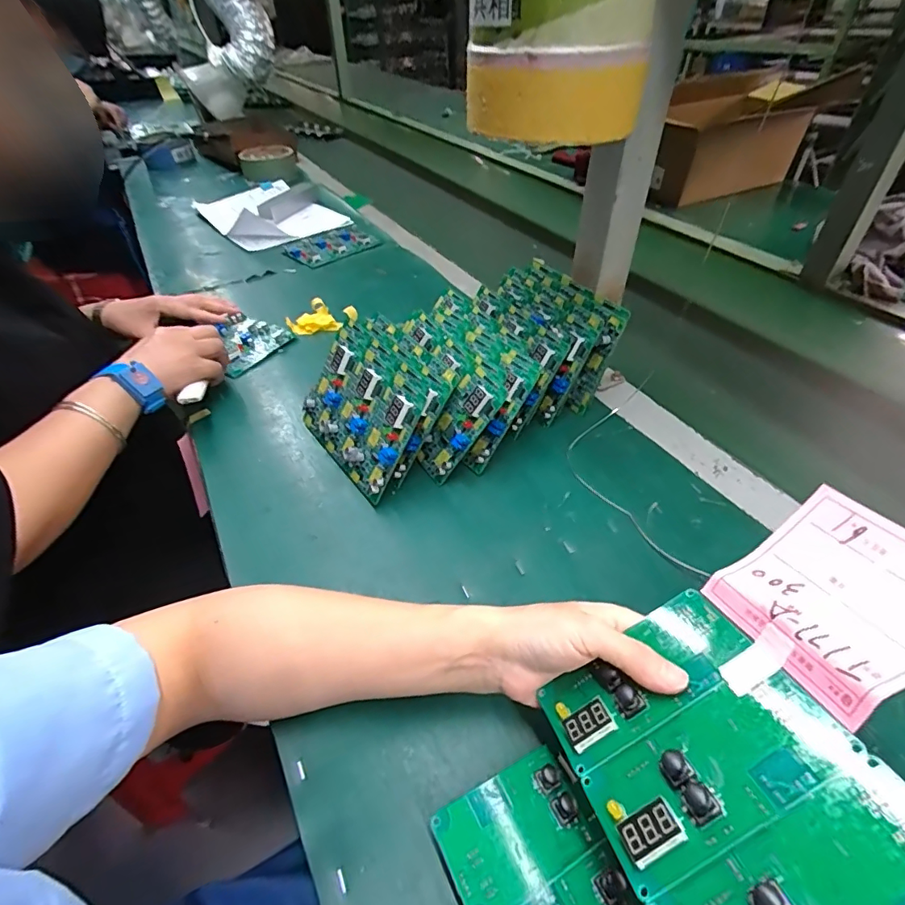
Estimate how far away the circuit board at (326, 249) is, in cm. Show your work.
Edge pixels: (290, 259), (372, 233)
Real size ≈ 14.7 cm
Size in pixels = √((372 − 290)² + (259 − 233)²) = 86 px
Focal length ≈ 490 px
Distance from the camera = focal length × real size / size in pixels = 490 × 14.7 / 86 = 83.8 cm
